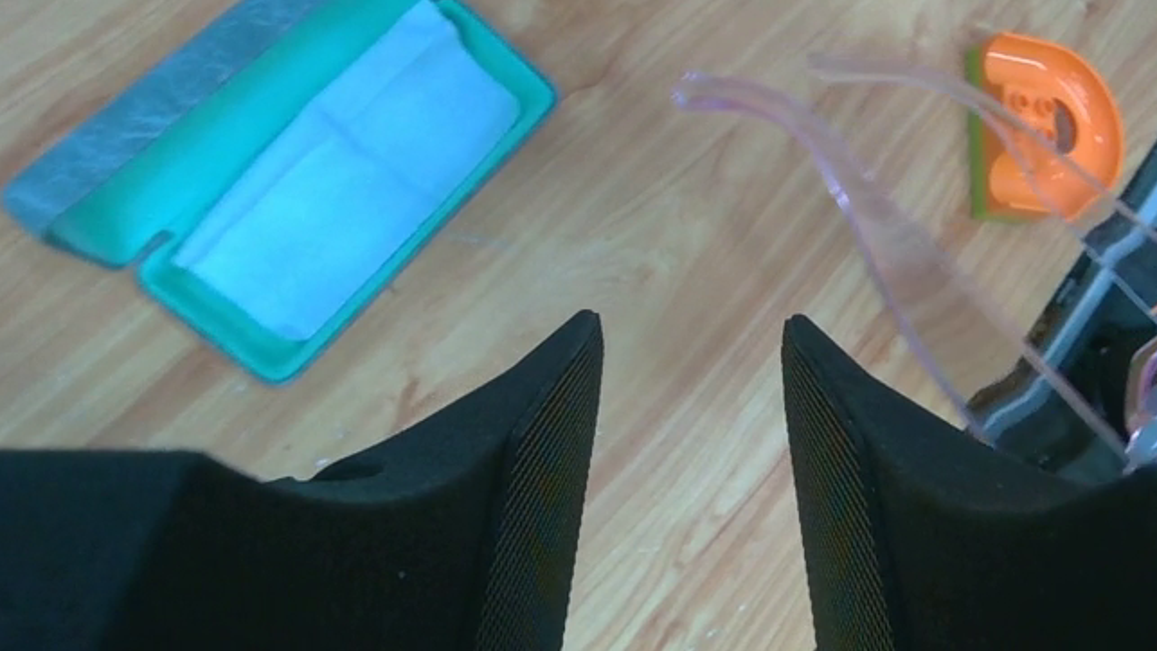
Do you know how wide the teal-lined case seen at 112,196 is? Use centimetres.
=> 11.1
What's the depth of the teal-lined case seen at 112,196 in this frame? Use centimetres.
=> 22.9
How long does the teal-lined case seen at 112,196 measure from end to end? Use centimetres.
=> 16.1
